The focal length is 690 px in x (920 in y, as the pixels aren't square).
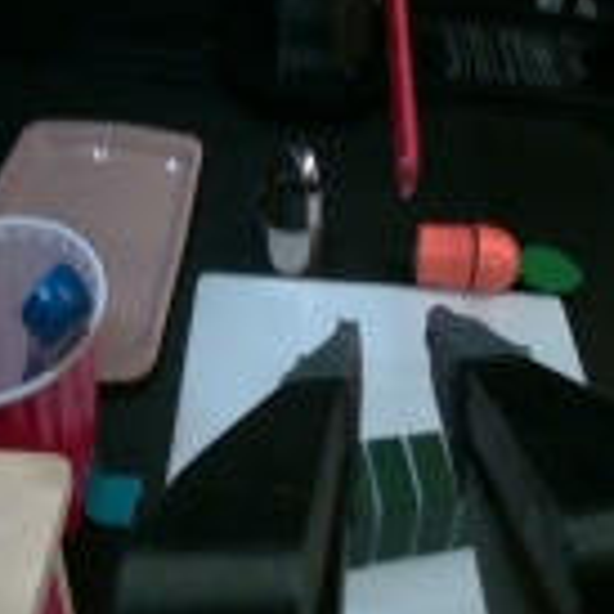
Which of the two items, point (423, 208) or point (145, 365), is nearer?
point (145, 365)

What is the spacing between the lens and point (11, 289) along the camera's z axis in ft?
1.306

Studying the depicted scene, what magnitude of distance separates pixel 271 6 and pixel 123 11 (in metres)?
0.190

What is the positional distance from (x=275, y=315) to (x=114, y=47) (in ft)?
1.222

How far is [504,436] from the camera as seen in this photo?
0.094 m

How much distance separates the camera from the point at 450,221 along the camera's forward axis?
62.1 centimetres

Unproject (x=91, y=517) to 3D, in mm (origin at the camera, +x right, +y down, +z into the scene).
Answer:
(-123, 90, 423)

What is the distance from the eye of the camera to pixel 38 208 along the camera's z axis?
0.608 m

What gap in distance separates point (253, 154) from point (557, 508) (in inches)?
24.49

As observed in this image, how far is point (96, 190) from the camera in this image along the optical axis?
62.5cm

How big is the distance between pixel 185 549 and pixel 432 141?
667 mm

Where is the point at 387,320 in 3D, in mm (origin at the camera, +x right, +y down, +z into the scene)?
(63, 7, 535)

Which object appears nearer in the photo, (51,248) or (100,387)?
(51,248)

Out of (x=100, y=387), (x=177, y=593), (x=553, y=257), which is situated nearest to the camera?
(x=177, y=593)

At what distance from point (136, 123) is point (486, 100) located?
0.379 m

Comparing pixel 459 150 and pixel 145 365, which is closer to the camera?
pixel 145 365

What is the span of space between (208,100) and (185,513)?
2.277 ft

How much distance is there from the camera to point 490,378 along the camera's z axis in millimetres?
106

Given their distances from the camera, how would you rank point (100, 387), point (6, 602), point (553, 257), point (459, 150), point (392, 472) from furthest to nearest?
point (459, 150), point (553, 257), point (100, 387), point (392, 472), point (6, 602)

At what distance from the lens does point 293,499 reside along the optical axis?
8.3cm

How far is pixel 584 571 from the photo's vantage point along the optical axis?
7.1 cm

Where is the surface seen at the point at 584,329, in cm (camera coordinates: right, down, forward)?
(22.2, 1.4, 53.5)

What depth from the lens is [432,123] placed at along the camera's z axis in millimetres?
733
